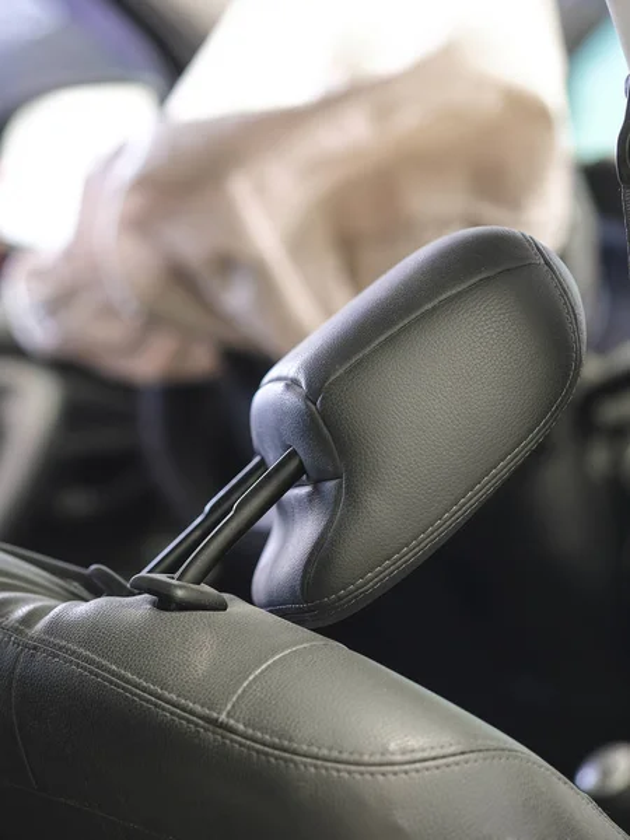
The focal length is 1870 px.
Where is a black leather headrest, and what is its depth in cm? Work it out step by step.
Position in the image: (412, 413)
Edge pixels: (263, 606), (541, 245)
Size in the image = √((541 − 263)² + (606 − 245)²) = 456 px
Physical size ≈ 19.9 cm
Distance = focal length × physical size ÷ size in the image = 1870 × 19.9 ÷ 456 = 81.6 cm
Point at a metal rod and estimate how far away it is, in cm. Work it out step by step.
Position in the image: (242, 517)
Edge pixels: (184, 580), (298, 455)
Size in the image = √((298 − 184)² + (580 − 455)²) = 169 px
Physical size ≈ 7.6 cm
Distance = focal length × physical size ÷ size in the image = 1870 × 7.6 ÷ 169 = 84.1 cm
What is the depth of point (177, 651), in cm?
76.7
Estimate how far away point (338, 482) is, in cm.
81.5
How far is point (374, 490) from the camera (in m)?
0.807
